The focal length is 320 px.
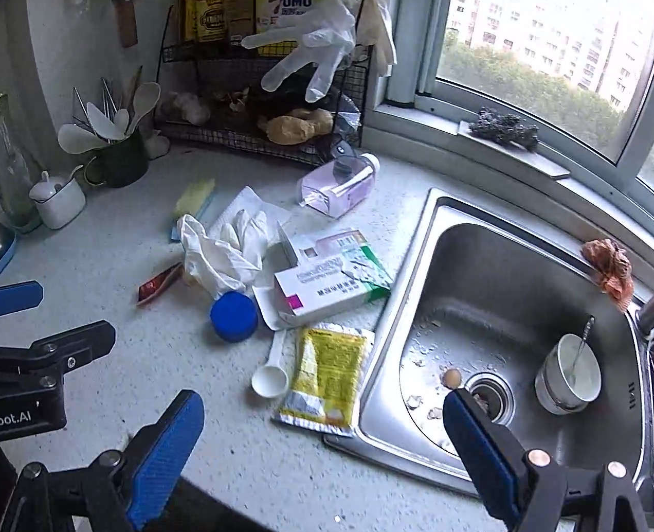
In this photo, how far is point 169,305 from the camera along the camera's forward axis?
0.30 metres

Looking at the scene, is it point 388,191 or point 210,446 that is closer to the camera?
point 210,446

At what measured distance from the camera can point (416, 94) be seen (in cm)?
51.6

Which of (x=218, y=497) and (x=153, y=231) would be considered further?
(x=153, y=231)

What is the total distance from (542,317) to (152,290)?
0.61 metres

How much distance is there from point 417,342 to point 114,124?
624 mm

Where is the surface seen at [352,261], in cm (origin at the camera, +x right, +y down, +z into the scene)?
(2.6, -0.5, 32.0)

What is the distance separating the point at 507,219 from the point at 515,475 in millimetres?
470

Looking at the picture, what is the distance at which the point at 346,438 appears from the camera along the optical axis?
0.712 ft

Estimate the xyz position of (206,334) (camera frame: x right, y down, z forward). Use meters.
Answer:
(-0.115, 0.063, 0.280)

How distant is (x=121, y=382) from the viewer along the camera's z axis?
0.775 feet

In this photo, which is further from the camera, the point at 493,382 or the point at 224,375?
the point at 493,382

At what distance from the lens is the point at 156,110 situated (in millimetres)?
497

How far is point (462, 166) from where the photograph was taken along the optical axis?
1.604ft

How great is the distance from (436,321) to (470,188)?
9.62 inches

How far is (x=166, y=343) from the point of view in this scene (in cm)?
27.0

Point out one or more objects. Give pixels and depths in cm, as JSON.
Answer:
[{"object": "white-and-pink cardboard box", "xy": [322, 294], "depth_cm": 29.0}, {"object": "yellow foil sachet", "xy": [330, 369], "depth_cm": 25.3}, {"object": "stainless steel sink", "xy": [501, 284], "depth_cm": 47.9}]

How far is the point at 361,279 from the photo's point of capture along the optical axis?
1.001ft
